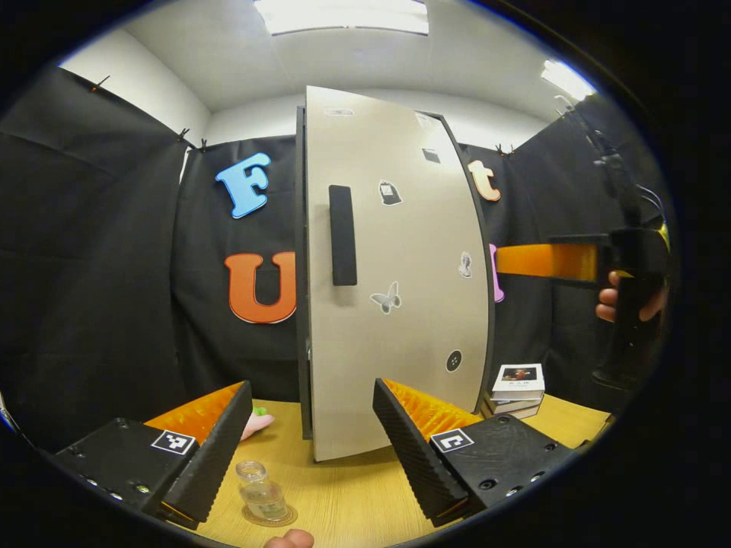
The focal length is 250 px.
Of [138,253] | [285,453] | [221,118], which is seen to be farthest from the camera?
[221,118]

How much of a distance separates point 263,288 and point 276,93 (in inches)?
64.16

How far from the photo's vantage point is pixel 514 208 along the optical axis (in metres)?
0.95

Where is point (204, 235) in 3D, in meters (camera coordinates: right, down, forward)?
(-0.597, -0.169, 0.759)

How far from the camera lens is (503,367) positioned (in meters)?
0.67

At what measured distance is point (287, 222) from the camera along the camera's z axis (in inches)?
32.68

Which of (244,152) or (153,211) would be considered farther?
(244,152)

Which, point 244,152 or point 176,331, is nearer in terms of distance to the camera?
point 176,331

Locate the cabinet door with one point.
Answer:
(396,251)

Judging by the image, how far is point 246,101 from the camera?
3.998 feet

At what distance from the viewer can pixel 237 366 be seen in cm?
72.9

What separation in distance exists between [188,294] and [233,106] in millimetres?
1623

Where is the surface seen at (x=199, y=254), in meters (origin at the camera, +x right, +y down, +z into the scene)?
(-0.606, -0.084, 0.743)

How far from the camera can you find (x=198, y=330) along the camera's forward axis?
2.353 feet

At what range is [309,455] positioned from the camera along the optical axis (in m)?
0.42

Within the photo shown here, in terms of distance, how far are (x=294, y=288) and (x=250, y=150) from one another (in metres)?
0.72

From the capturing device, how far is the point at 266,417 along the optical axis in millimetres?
498

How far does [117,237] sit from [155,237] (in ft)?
0.53
